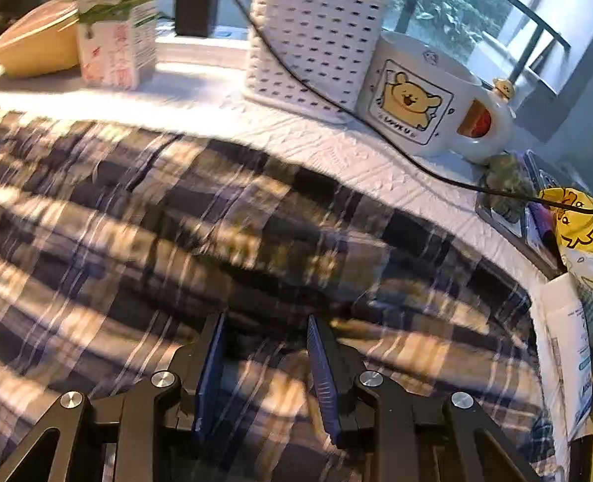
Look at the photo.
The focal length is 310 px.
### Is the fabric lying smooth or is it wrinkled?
It is wrinkled, with several folds.

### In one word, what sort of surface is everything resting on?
Table

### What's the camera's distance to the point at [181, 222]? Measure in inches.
4.6 inches

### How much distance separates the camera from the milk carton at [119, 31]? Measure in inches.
6.7 inches

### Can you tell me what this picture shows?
A two-fingered gripper is held over a dark blue and tan plaid cloth, with a cartoon bear mug, a small carton and other odds and ends around it.

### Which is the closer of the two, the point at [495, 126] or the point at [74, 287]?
the point at [74, 287]

